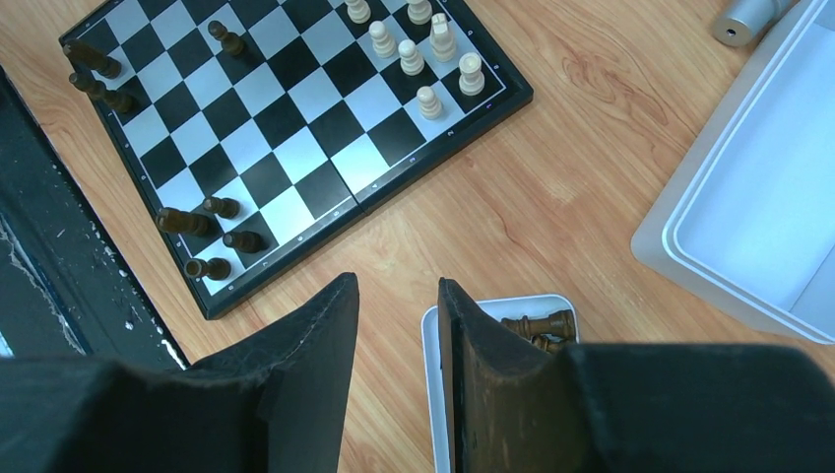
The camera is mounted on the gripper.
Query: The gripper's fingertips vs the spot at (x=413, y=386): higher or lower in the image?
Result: higher
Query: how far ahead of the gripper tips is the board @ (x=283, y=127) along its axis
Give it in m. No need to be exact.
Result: about 0.18 m
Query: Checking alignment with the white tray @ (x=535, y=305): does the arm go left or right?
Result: right
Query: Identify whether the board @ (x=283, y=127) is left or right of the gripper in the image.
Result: left
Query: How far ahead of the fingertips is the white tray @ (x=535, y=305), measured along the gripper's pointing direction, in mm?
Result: about 63 mm
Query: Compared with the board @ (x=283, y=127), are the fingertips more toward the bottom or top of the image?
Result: bottom
